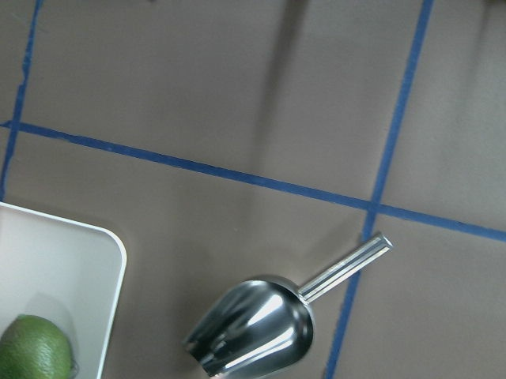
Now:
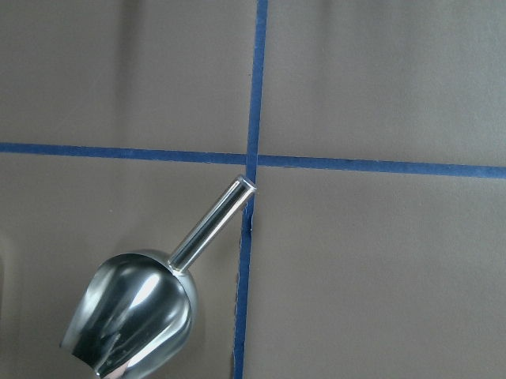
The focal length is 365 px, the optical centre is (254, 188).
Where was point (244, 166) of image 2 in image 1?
[365, 212]
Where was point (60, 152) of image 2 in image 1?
[194, 168]
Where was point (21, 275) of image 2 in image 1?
[143, 271]
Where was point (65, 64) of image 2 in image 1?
[210, 85]
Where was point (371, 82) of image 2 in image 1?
[495, 157]
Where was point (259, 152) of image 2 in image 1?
[381, 202]
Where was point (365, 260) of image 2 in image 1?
[457, 311]
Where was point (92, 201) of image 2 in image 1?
[218, 218]
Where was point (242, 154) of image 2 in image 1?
[365, 200]
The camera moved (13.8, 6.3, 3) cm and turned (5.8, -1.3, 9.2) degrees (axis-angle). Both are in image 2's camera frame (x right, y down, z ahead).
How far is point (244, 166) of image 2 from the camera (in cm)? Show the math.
In image 1: (365, 212)
Lens distortion: small
Corrected for the turn = (365, 212) rotated by (-5.8, 1.3, -9.2) degrees = (381, 230)
Shift in x = 381 - 244 = 137 px
Pixels from centre = 381 - 254 = 127 px
Depth = (focal length × move right - pixels from centre × move ahead) / shift = (365 × 13.8 - 127 × 3) / 137 = (5037 - 381) / 137 = 4656 / 137 = 34.0 cm
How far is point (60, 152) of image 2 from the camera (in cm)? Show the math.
In image 1: (194, 168)
Lens distortion: small
Corrected for the turn = (194, 168) rotated by (-5.8, 1.3, -9.2) degrees = (203, 214)
Shift in x = 203 - 60 = 143 px
Pixels from centre = 203 - 254 = -51 px
Depth = (focal length × move right - pixels from centre × move ahead) / shift = (365 × 13.8 - (-51) × 3) / 143 = (5037 - (-153)) / 143 = 5190 / 143 = 36.3 cm
